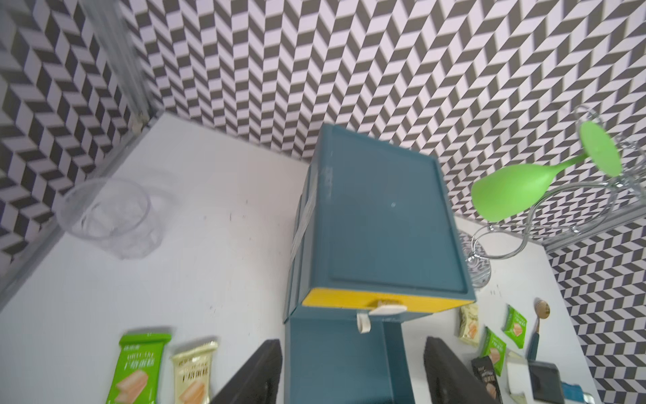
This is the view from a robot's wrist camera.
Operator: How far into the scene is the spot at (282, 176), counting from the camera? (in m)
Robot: 0.525
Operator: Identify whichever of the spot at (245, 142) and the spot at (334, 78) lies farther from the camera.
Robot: spot at (245, 142)
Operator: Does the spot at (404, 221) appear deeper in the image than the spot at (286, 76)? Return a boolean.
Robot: False
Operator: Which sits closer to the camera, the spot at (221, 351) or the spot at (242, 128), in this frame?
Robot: spot at (221, 351)
